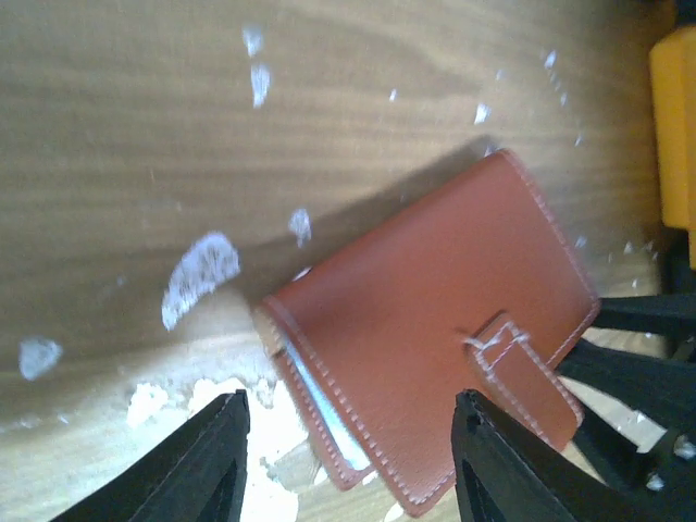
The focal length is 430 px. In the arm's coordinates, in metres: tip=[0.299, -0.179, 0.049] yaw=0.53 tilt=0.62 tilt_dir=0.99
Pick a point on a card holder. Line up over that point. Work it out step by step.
Card holder: at (375, 336)
Going straight down, the gripper lands at: (310, 386)
Offset right in the image ≈ 0.019 m
Offset up in the image ≈ 0.011 m
Image right, in the arm's axes = (cos(yaw), sin(yaw)) = (cos(0.53), sin(0.53)) = (0.863, 0.506)
Image up, in the arm's axes = (-sin(yaw), cos(yaw)) = (-0.506, 0.863)
Move = offset right · image right + offset up · image up = 0.019 · (0.863, 0.506) + 0.011 · (-0.506, 0.863) = (0.011, 0.019) m
New position = tip + move = (0.299, -0.179) + (0.011, 0.019) = (0.310, -0.160) m
Distance to move = √(0.011² + 0.019²) = 0.022 m
Lined up to begin with (within 0.02 m)? 0.022 ≥ 0.02, so no
